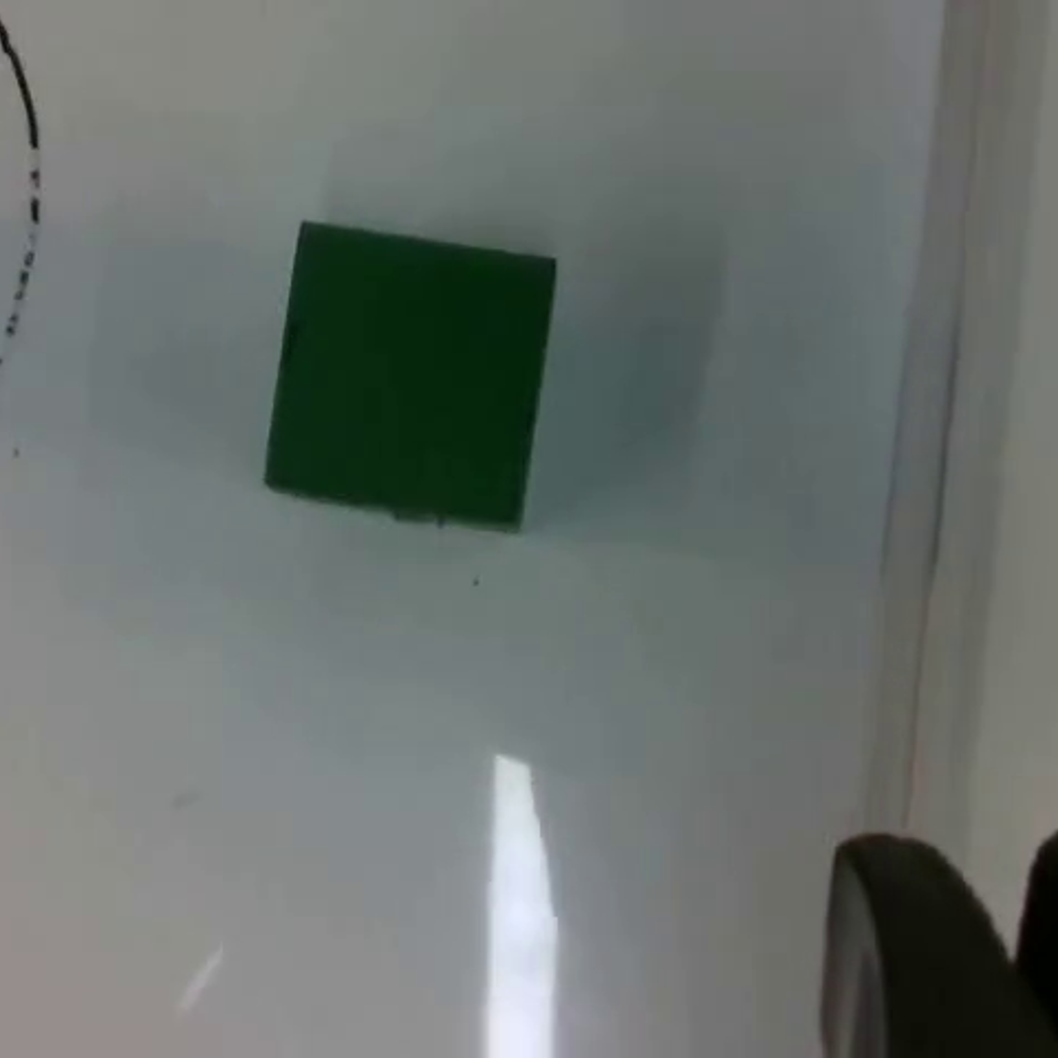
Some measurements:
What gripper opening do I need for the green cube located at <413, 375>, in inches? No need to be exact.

Looks like 2 in.

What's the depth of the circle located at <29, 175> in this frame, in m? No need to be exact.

Approximately 0.30 m.

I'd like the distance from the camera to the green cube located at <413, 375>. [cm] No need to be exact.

Approximately 24 cm.

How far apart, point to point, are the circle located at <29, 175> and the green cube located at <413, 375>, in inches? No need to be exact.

It's about 5 in.

